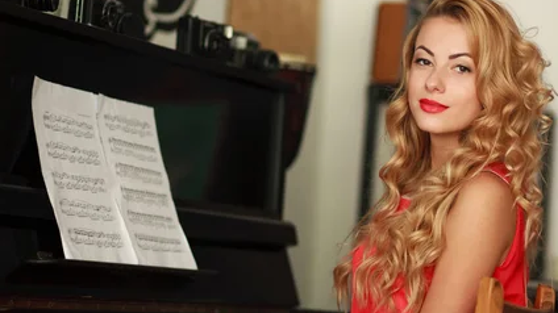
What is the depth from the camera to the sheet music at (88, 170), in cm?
247.9
